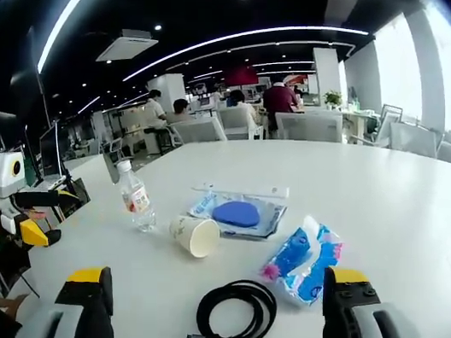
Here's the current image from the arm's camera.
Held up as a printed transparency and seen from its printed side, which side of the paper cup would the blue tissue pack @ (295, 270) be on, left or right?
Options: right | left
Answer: right
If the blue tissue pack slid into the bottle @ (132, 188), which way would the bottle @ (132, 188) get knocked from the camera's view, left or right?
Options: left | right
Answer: left
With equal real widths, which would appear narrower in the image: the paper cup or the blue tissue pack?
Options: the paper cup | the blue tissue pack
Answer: the paper cup
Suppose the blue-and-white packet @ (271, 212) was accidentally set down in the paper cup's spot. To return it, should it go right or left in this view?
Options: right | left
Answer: right
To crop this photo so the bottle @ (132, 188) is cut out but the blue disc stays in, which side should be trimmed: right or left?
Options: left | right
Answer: left
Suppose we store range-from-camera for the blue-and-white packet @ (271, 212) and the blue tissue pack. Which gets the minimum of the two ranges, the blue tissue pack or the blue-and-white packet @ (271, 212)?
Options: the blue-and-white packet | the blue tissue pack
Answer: the blue tissue pack
